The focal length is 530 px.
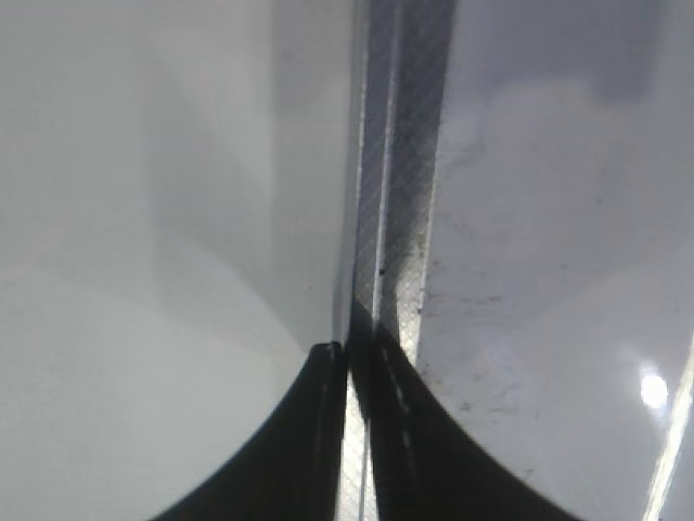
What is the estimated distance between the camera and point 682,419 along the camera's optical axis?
0.137 m

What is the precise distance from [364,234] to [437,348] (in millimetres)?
33

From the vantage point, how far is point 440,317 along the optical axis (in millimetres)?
119

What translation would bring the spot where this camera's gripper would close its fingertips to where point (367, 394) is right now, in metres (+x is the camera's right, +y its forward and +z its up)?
(0.002, 0.001, 0.001)

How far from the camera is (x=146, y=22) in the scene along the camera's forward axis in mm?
97

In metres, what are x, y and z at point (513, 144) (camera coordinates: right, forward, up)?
(0.033, 0.106, 0.019)

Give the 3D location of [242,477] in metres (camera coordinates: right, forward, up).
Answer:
(-0.014, 0.070, -0.030)

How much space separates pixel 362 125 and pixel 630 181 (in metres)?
0.057

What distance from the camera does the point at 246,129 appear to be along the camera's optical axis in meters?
0.106

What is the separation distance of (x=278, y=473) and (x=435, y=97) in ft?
0.230

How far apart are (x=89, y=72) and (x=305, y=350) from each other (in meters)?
0.074

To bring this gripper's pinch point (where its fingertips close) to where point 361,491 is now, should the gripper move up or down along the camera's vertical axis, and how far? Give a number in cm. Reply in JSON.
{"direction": "down", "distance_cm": 2.7}

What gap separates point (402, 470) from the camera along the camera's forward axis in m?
0.072

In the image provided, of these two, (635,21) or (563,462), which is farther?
(563,462)

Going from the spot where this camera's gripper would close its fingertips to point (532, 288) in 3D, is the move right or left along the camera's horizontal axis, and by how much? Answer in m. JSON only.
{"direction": "right", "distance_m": 0.038}

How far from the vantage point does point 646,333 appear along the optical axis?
0.411 ft

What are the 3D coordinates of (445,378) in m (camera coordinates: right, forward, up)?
(0.023, 0.126, -0.032)

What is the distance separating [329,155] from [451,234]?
0.030 meters

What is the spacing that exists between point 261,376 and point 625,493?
0.339 feet

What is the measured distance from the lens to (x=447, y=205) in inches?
4.29

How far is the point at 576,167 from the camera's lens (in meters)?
0.109

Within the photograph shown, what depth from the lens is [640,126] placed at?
0.107m

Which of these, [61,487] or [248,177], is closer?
[248,177]

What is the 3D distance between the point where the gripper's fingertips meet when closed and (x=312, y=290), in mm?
27

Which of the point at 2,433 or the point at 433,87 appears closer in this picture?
the point at 433,87
